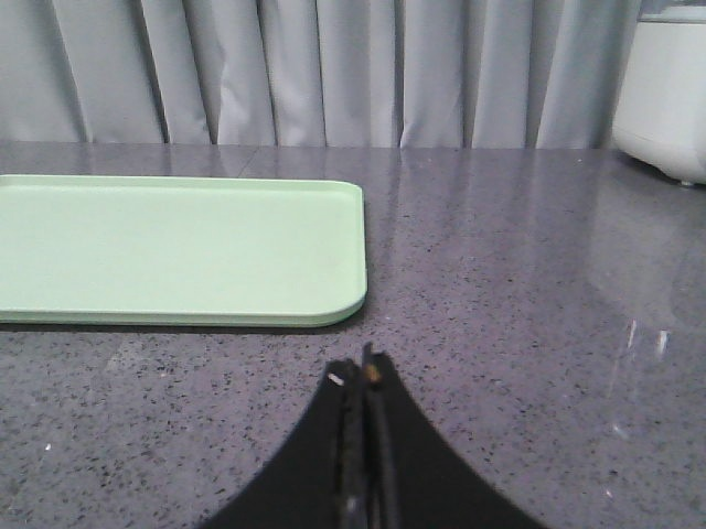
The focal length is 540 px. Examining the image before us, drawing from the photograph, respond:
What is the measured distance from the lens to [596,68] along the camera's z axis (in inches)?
27.63

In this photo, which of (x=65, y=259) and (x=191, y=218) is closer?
(x=65, y=259)

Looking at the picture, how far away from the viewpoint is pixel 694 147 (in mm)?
545

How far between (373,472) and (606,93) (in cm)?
75.6

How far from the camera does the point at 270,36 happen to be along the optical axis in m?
0.712

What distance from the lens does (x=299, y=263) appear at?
389 millimetres

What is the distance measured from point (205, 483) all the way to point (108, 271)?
0.690 feet

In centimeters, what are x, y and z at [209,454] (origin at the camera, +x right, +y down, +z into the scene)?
(-5.7, 8.3, 22.3)

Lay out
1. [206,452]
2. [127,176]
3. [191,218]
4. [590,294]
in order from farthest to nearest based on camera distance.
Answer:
[127,176] > [191,218] > [590,294] > [206,452]

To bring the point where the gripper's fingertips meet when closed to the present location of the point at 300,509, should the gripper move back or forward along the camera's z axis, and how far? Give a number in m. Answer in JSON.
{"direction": "back", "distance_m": 0.052}

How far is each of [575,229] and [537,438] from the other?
273mm

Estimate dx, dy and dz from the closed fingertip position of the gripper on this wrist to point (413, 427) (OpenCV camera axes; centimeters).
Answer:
(0.7, -0.5, -3.2)

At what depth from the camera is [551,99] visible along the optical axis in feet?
2.347

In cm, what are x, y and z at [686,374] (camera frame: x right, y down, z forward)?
(17.1, 6.2, 27.7)

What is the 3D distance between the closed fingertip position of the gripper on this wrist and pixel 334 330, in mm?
196

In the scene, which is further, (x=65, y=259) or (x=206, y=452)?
(x=65, y=259)

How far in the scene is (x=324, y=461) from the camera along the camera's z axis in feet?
0.247

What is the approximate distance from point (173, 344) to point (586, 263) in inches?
11.45

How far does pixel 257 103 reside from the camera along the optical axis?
0.739 m

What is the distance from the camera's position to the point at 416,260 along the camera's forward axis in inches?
15.80

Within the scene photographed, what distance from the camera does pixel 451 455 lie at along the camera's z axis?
0.076 meters

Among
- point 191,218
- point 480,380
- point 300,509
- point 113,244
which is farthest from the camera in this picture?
point 191,218

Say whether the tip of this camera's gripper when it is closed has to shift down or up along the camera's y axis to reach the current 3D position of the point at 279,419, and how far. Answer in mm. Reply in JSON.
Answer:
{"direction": "down", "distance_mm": 43}

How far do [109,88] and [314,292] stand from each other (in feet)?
1.754

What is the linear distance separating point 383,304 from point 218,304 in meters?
0.101

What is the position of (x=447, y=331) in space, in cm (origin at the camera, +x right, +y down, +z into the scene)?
(5.6, 4.6, 31.2)

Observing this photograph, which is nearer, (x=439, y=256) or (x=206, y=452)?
(x=206, y=452)
